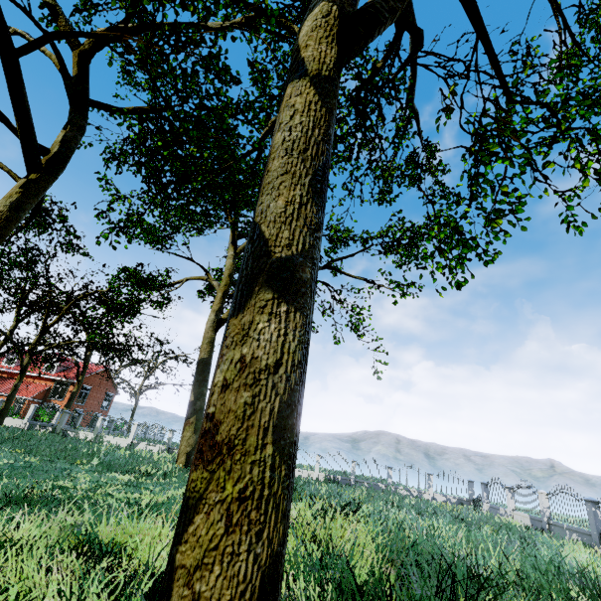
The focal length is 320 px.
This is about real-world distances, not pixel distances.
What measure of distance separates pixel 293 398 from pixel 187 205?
14.9 m

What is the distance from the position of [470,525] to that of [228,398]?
19.4m

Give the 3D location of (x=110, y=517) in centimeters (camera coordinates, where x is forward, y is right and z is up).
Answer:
(657, -385, -440)

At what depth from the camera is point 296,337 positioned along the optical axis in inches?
115

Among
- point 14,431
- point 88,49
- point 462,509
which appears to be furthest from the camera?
point 462,509

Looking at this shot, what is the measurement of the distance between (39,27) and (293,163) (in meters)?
13.2

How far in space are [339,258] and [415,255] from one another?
283 inches

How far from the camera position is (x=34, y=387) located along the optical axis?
4218cm

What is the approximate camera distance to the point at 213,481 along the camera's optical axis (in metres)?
2.44

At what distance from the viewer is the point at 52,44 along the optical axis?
10751mm

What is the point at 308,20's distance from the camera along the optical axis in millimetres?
4515

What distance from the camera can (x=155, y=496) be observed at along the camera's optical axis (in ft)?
35.7

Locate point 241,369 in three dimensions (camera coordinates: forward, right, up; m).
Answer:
(2.71, -0.50, -0.58)

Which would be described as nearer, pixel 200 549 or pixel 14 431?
pixel 200 549

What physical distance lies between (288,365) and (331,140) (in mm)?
2911

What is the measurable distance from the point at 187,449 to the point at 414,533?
15.1 meters

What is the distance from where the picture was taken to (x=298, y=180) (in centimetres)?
342

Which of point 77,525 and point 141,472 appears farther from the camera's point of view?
point 141,472

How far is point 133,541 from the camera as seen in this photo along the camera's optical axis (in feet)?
17.9

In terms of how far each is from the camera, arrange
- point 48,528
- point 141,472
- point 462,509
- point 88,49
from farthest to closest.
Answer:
point 462,509
point 141,472
point 88,49
point 48,528

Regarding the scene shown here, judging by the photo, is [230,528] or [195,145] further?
[195,145]

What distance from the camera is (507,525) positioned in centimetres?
1765

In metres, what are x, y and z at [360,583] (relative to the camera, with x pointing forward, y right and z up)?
(5.49, 1.02, -4.85)
